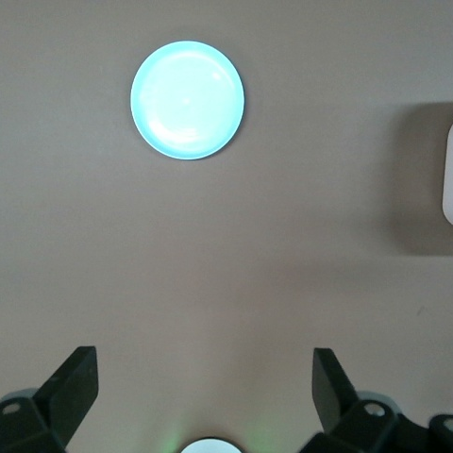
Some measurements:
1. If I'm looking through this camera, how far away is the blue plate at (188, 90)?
599 millimeters
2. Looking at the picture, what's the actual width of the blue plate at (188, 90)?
185 millimeters
